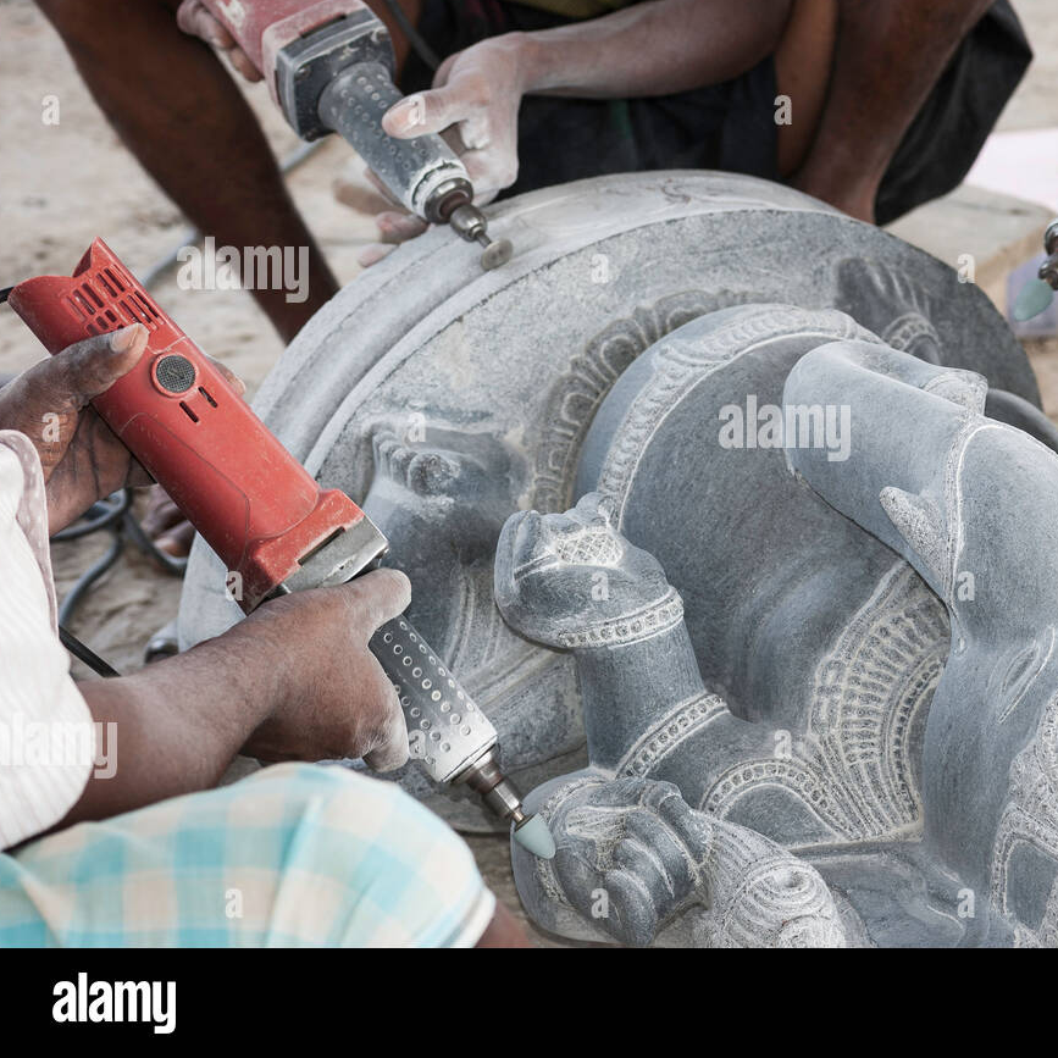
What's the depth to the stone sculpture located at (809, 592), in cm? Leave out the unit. 127.9
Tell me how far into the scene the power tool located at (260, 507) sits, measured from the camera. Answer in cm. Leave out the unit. 122.0
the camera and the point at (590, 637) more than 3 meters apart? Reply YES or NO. NO
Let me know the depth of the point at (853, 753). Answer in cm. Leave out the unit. 123.8
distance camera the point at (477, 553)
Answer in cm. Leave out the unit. 133.6
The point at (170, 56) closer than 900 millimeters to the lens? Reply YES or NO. NO
